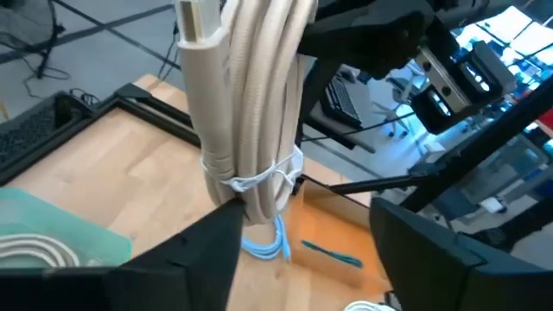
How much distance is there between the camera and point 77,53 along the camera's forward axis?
1975 mm

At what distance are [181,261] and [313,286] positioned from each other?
548mm

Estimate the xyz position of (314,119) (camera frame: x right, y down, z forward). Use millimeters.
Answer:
(118, -129, 931)

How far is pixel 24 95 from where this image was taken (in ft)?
5.079

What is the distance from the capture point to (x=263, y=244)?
1.855 feet

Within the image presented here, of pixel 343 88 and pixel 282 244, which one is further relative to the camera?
pixel 343 88

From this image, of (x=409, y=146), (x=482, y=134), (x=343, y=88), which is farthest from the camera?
(x=409, y=146)

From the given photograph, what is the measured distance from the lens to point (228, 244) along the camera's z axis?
0.283ft

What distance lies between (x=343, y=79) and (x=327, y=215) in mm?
740

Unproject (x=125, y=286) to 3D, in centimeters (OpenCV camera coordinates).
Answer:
(-2.2, 1.8, 4.0)

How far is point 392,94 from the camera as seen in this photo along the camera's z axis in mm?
3742

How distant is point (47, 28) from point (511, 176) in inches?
152.19

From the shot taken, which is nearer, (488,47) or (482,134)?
(488,47)

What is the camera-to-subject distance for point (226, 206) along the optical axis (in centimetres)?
9.6

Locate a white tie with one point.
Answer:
[260, 176]

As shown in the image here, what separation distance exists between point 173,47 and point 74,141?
2406 millimetres

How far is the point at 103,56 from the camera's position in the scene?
207.6cm

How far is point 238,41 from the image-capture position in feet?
0.323
